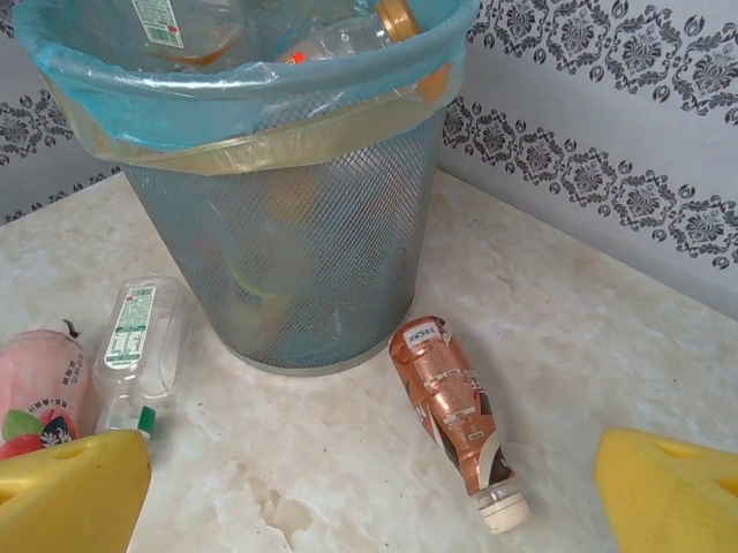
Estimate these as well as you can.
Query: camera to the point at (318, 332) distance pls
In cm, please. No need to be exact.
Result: 36
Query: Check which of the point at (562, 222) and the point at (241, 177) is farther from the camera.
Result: point at (562, 222)
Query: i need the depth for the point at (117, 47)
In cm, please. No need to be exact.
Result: 28
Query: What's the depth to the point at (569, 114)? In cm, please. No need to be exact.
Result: 47
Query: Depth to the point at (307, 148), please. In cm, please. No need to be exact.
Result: 22
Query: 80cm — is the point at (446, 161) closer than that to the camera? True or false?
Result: True
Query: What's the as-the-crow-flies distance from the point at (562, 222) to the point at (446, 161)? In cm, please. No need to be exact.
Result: 17
